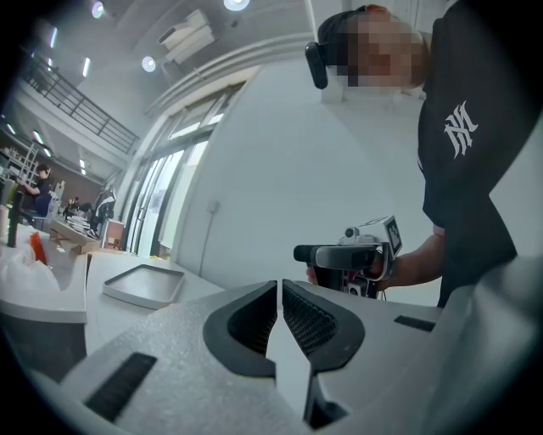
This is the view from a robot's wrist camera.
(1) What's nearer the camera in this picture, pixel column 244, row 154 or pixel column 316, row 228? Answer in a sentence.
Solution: Pretty sure it's pixel column 316, row 228.
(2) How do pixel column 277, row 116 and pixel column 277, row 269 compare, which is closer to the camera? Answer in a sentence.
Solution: Pixel column 277, row 269 is closer.
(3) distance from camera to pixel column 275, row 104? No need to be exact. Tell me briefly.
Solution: 119 centimetres from the camera.
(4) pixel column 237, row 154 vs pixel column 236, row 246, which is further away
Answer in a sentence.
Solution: The farther one is pixel column 237, row 154.
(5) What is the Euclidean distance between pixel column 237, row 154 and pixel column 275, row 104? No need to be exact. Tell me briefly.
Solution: 80 centimetres or so.
